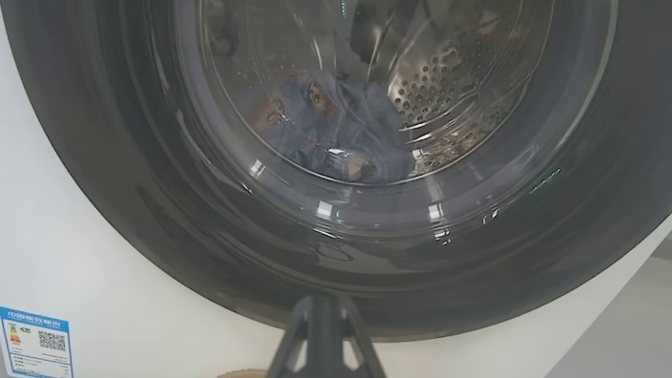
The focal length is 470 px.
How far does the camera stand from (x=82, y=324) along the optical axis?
0.452 m

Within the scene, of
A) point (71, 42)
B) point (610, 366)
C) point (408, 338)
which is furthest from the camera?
point (610, 366)

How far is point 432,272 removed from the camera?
381 millimetres

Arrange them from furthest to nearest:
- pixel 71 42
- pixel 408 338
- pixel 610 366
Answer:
pixel 610 366 > pixel 408 338 > pixel 71 42

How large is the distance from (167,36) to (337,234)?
193mm

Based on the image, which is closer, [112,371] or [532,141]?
[532,141]

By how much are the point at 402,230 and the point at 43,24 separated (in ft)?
0.948

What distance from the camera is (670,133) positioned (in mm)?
316

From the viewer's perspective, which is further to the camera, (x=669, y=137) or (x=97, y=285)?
(x=97, y=285)

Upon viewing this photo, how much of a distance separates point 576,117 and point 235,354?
0.378m

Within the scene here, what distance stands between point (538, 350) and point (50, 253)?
0.479 m

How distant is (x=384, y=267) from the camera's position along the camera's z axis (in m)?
0.385

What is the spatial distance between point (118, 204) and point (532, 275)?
32.0 cm

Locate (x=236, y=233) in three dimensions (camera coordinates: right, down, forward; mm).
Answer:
(-77, 35, 364)

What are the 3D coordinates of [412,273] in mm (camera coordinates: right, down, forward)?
(64, 71, 383)

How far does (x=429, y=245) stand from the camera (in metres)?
0.383

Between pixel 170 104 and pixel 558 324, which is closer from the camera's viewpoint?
pixel 170 104

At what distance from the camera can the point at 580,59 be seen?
0.326 meters

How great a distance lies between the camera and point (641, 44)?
0.301 m

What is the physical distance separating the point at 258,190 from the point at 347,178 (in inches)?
3.71

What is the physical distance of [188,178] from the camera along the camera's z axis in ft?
1.138

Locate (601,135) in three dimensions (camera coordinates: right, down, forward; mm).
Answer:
(188, -38, 330)

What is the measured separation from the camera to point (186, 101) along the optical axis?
0.343m
